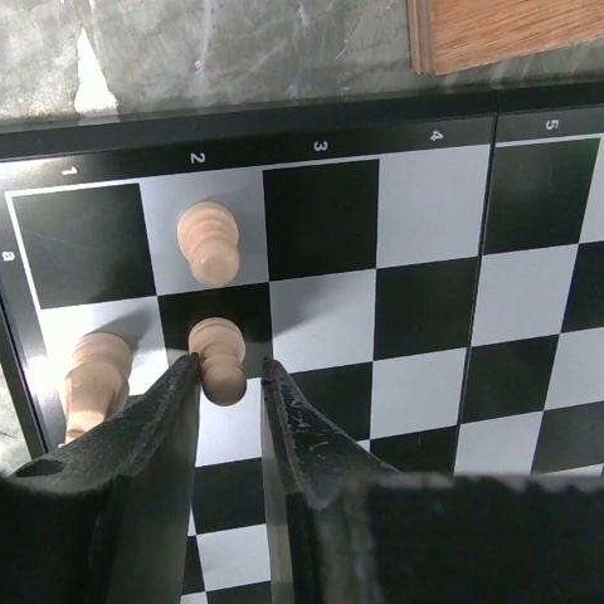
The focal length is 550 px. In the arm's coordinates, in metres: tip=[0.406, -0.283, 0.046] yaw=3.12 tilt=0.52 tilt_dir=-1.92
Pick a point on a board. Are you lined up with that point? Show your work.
Board: pixel (508, 288)
Going straight down, the gripper lands at: (231, 368)
Gap right in the image ≈ 0.088 m
Gap up in the image ≈ 0.015 m
Image right, in the arm's axes = (cos(yaw), sin(yaw)) = (cos(3.12), sin(3.12)) = (-1.000, 0.022)
Image up, in the arm's axes = (-sin(yaw), cos(yaw)) = (-0.022, -1.000)
Move = gap right · image right + gap up · image up = 0.088 · (-1.000, 0.022) + 0.015 · (-0.022, -1.000) = (-0.088, -0.013) m
New position = tip + move = (0.406, -0.283) + (-0.088, -0.013) = (0.318, -0.296) m
Distance to move = √((-0.088)² + (-0.013)²) = 0.089 m
Lined up (within 0.02 m)? 0.089 ≥ 0.02, so no
